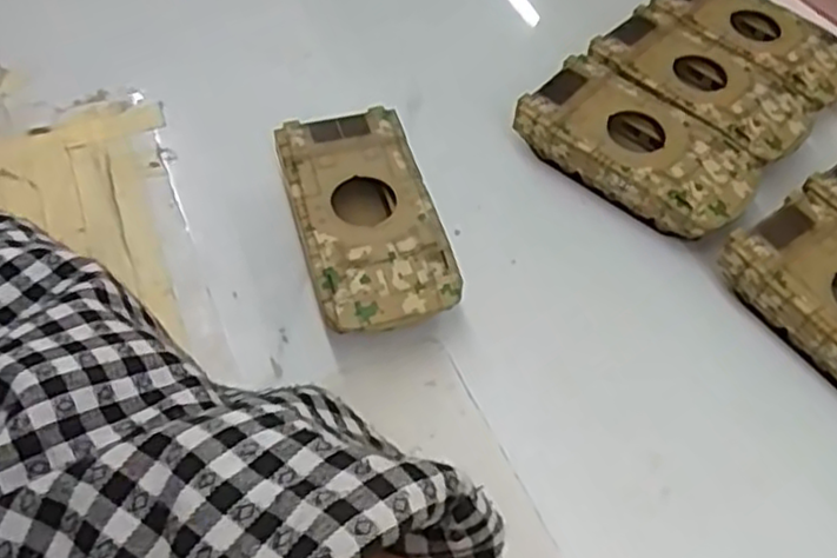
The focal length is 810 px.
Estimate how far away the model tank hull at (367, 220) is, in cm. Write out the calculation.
Opposite edges: (338, 116), (399, 325)
Real span ≈ 8.3 cm
Span in the image = √((399 − 338)² + (325 − 116)²) = 218 px
Distance = focal length × real span / span in the image = 810 × 8.3 / 218 = 30.8 cm
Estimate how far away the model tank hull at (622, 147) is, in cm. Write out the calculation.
Opposite edges: (537, 88), (741, 213)
Real span ≈ 10.1 cm
Span in the image = √((741 − 537)² + (213 − 88)²) = 239 px
Distance = focal length × real span / span in the image = 810 × 10.1 / 239 = 34.2 cm
